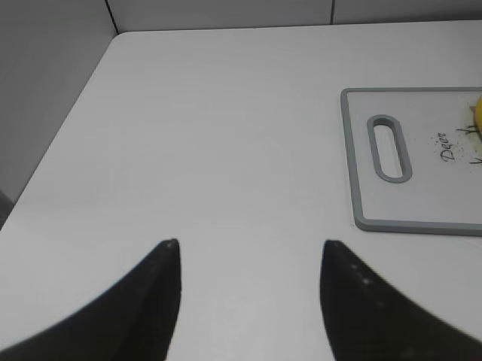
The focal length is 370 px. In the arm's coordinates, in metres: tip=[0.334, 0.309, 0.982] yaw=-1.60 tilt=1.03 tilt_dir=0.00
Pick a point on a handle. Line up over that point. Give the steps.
Handle: at (380, 119)
Going straight down, the gripper lands: below the picture
Gap right in the picture ≈ 0.163 m
Gap up in the picture ≈ 0.301 m
Picture right, in the arm's axes = (cos(yaw), sin(yaw)) = (cos(-1.60), sin(-1.60)) = (-0.029, -1.000)
Picture up, in the arm's axes = (-sin(yaw), cos(yaw)) = (1.000, -0.029)
Move = gap right × picture right + gap up × picture up = 0.163 × (-0.029, -1.000) + 0.301 × (1.000, -0.029) = (0.296, -0.172) m
New position = tip + move = (0.334, 0.309) + (0.296, -0.172) = (0.630, 0.137) m
Length of the move = √(0.296² + (-0.172)²) = 0.342 m
Lined up to begin with (within 0.02 m)? 0.342 ≥ 0.02, so no
